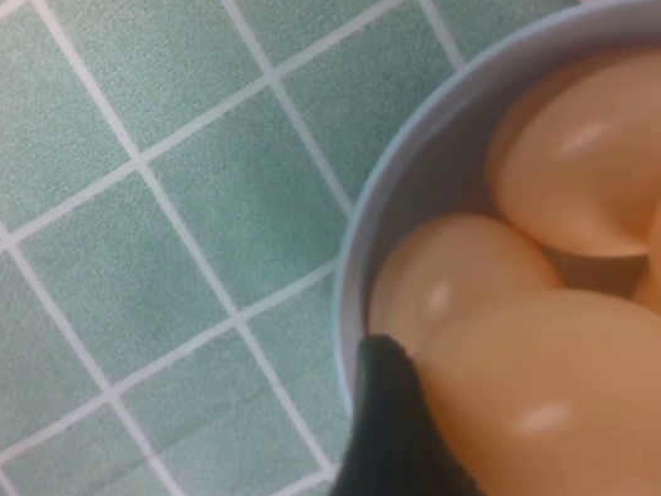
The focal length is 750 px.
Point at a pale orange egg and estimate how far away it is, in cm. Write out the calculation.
Position in the image: (577, 182)
Edges: (575, 81), (575, 252)
Size in the image = 252 − 81 = 171 px
Physical size ≈ 3.4 cm
Depth = focal length × physical size ÷ size in the image = 750 × 3.4 ÷ 171 = 14.9 cm
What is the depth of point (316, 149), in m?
0.185
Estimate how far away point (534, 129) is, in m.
0.150
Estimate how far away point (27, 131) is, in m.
0.190
